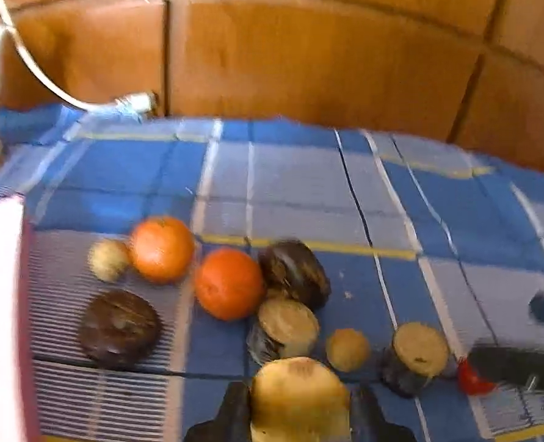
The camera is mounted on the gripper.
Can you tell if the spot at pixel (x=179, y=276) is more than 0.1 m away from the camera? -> yes
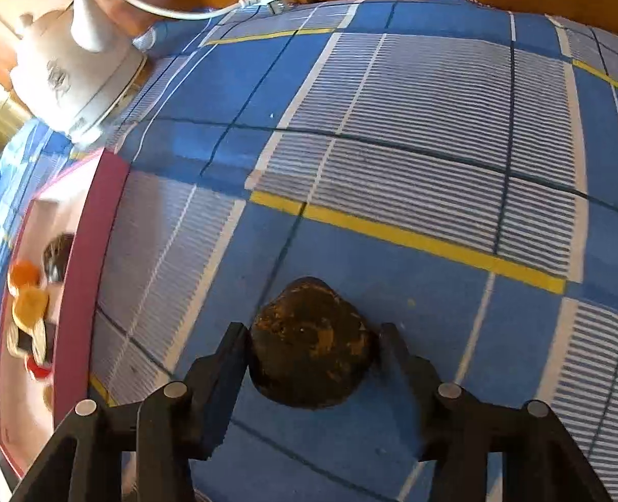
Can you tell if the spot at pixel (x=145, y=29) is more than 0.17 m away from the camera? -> yes
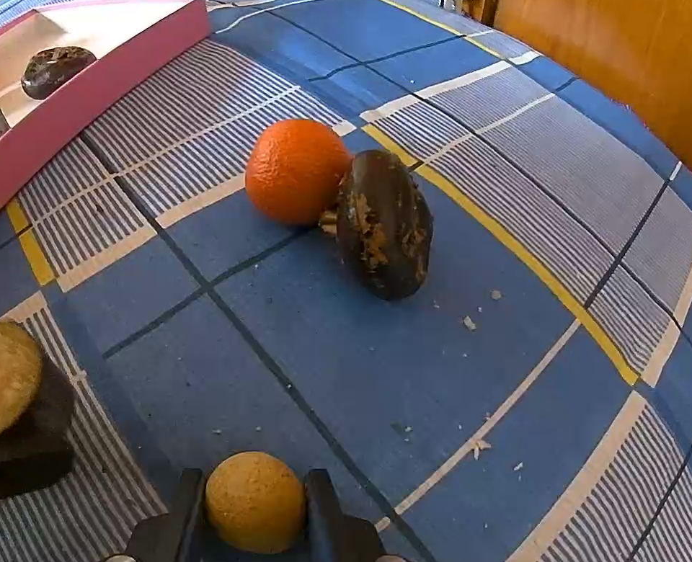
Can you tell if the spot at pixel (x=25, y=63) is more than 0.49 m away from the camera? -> no
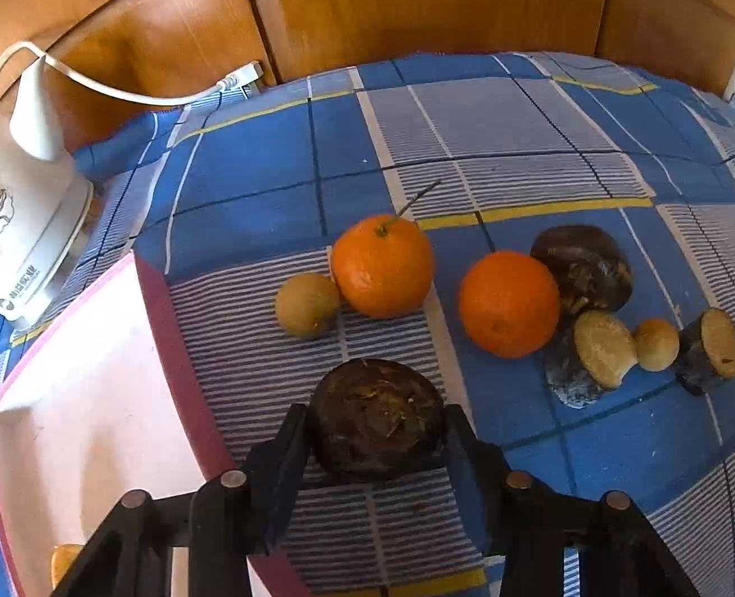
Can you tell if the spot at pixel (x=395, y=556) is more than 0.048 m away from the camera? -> yes
